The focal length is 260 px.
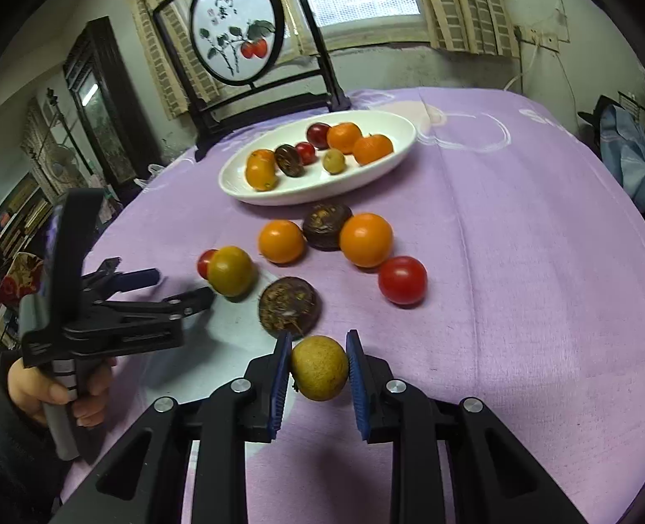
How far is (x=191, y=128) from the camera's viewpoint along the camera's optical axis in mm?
1219

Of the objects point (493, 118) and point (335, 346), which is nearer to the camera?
point (335, 346)

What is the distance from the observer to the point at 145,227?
35.8 centimetres

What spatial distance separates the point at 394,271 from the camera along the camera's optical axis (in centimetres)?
14.7

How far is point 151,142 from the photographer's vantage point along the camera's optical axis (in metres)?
1.266

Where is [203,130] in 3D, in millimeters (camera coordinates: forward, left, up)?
(534, 295, 332)

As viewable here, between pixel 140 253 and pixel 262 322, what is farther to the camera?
pixel 140 253

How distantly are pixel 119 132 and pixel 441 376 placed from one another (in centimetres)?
179.7

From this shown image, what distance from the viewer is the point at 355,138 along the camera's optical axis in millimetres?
287

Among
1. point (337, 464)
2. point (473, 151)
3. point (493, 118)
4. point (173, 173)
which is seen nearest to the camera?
point (337, 464)

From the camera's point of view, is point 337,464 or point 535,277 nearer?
point 337,464

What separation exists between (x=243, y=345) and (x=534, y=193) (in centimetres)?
28.5

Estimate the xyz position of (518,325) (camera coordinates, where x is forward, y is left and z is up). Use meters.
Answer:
(0.117, -0.117, -0.036)

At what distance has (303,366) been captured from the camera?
0.101 meters

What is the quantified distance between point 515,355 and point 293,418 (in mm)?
130

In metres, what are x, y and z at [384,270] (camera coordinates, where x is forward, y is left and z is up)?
(0.153, -0.038, -0.005)

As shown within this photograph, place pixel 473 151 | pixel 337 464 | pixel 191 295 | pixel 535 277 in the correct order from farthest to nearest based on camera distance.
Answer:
pixel 473 151 > pixel 191 295 > pixel 535 277 > pixel 337 464

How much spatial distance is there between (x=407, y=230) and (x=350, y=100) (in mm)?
439

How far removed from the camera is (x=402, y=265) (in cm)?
14.6

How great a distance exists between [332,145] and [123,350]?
303 mm

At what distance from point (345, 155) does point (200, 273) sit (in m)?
0.221

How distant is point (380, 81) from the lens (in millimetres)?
861

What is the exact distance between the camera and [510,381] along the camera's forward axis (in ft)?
0.326
